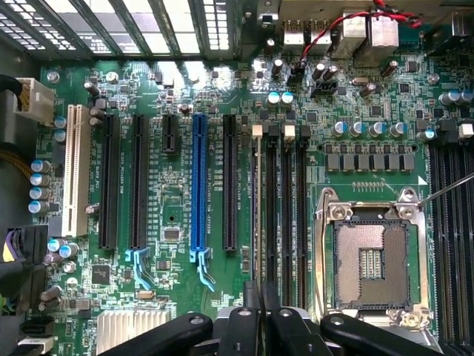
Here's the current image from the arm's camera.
**Quick one: in the image, is the bare CPU socket right of the ram or left of it?
Options: left | right**
right

**When the bare CPU socket is moved to the ram, is the motion up or down in the image?
Options: down | up**
up

**Check this for me: is the bare CPU socket narrower than 0.028m?
Options: Yes | No**
No

